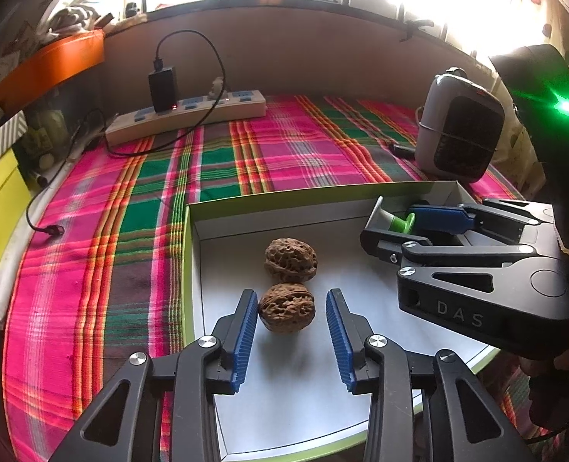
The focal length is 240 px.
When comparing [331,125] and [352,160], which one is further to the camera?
[331,125]

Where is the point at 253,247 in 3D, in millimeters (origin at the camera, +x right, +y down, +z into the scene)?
(-22, 11, 163)

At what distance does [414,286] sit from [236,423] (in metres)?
0.11

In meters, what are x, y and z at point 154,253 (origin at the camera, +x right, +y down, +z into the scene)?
(-0.097, 0.016, 0.157)

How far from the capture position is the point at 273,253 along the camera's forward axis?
134mm

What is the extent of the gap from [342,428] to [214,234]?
0.15 meters

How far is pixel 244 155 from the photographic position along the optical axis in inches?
9.65

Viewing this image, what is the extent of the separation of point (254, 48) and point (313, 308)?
1.535 feet

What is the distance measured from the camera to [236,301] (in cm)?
13.6

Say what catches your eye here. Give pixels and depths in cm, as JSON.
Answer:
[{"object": "grey-black fan heater", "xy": [461, 135], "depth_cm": 19.8}, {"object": "green-rimmed box", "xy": [276, 201], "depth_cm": 15.9}, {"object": "pink-green plaid cloth", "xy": [253, 151], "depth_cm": 25.2}, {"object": "black charger", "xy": [163, 89], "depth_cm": 26.9}]

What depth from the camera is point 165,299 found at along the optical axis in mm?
134

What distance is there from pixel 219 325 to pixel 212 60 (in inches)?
18.55

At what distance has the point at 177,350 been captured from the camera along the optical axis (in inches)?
4.49

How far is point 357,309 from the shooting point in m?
0.14

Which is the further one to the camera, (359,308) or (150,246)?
(150,246)

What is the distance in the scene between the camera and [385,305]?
138 mm

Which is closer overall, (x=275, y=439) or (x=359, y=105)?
(x=275, y=439)

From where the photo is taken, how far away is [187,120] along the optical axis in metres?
0.29
